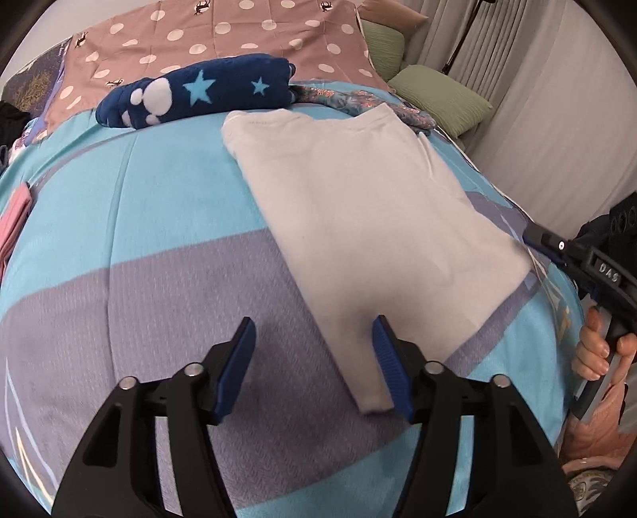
[request] is the point at <294, 262> nearer to camera compared to the point at <169, 107>
A) No
B) Yes
[reply] B
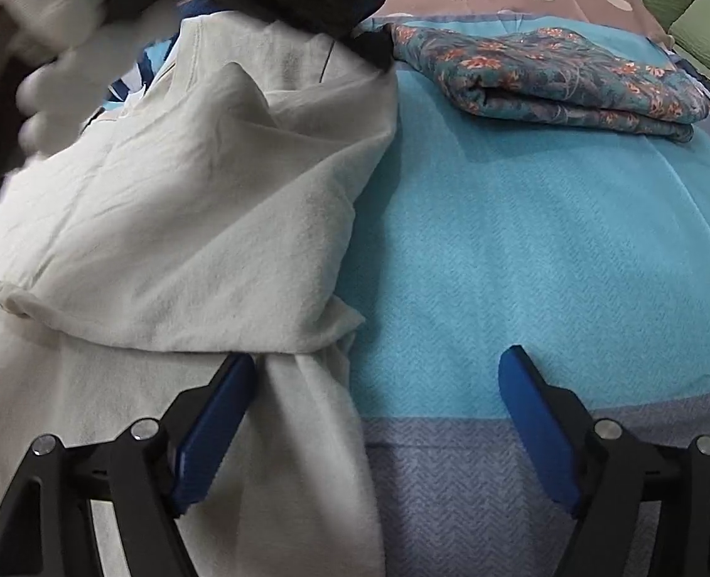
[request] is the point at <618, 201> nearer to camera compared to the point at <665, 431>
A) No
B) Yes
[reply] A
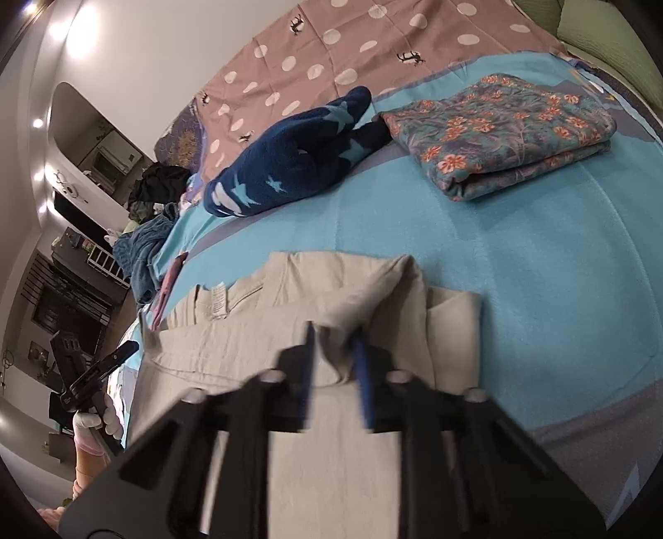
[request] is the point at <171, 269> nearer to camera compared to the point at <462, 76>
A) Yes
B) No
[reply] B
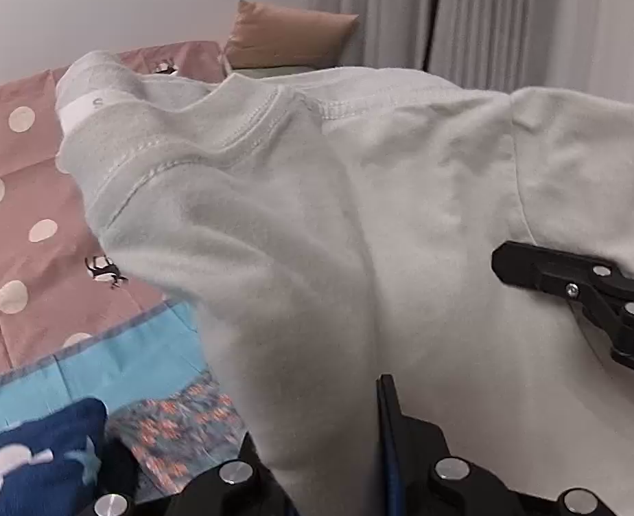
[request] is the point at <45, 361> nearer to camera compared to the point at <482, 31>
A) No
B) Yes
[reply] B
